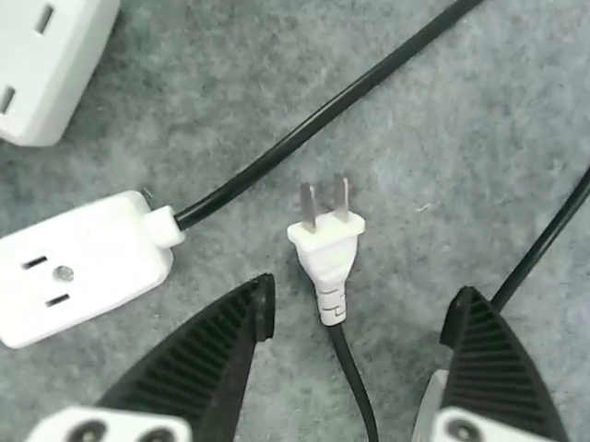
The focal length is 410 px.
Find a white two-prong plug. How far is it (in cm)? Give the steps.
Position in the image: (324, 238)
Opposite edges: (300, 262), (357, 239)
Size in the image = sqrt((357 - 300)**2 + (262 - 239)**2) = 61 px
Real size ~ 2.0 cm
Depth = focal length * real size / size in the image = 410 * 2.0 / 61 = 13.4 cm
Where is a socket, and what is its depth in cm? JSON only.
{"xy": [53, 39], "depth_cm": 10.4}
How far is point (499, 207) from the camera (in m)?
0.15
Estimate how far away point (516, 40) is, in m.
0.14
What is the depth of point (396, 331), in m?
0.16
